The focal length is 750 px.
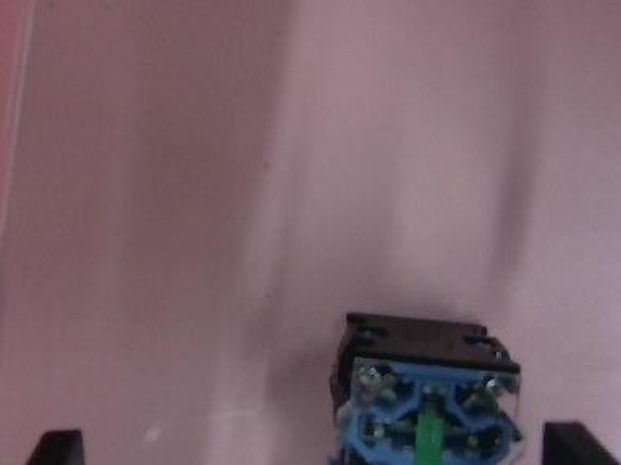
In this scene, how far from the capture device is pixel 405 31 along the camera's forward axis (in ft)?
0.540

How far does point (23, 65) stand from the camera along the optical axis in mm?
162

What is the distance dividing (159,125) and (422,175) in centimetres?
6.0

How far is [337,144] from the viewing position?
0.169m

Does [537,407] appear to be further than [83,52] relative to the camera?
Yes

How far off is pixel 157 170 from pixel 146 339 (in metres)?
0.040

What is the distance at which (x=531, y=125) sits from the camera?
0.557 feet

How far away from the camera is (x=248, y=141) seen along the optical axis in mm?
168

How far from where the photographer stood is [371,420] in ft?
0.507

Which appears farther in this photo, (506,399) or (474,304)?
(474,304)

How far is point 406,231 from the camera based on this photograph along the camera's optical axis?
174 mm

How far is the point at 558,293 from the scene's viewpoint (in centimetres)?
17.8

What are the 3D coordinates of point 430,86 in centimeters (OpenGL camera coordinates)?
(2.7, 3.3, -16.7)

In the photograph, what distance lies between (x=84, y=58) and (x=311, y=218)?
0.205 ft

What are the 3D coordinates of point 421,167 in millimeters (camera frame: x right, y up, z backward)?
(25, 15, -171)

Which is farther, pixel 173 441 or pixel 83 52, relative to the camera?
pixel 173 441

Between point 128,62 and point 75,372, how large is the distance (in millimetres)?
74

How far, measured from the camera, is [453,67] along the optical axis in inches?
6.56

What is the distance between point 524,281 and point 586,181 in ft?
0.086

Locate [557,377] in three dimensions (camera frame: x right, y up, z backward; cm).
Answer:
(5.7, -3.3, -18.2)

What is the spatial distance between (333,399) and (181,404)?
39mm
